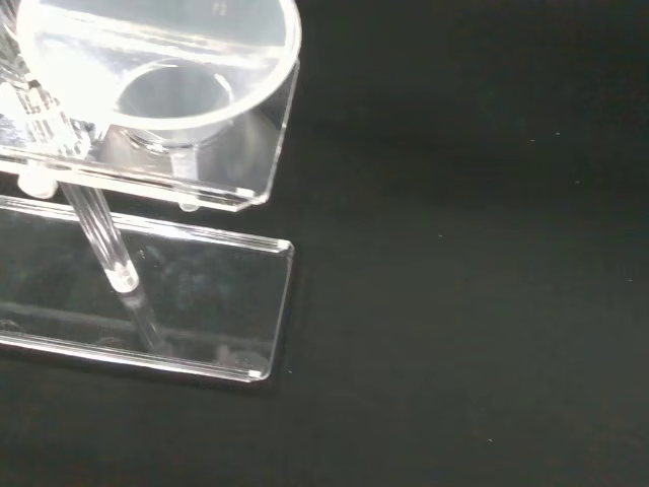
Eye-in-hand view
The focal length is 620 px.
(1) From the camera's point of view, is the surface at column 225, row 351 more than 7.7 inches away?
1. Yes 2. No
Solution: 1
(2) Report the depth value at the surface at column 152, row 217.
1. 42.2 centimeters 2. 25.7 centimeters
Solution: 1
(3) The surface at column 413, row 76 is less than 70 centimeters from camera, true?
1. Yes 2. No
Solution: 1
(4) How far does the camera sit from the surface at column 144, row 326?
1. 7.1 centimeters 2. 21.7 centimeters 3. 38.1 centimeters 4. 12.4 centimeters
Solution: 3
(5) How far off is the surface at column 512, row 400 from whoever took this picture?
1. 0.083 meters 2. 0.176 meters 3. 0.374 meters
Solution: 3
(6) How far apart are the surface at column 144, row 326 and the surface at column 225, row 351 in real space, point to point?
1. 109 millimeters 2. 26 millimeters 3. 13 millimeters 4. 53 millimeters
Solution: 4
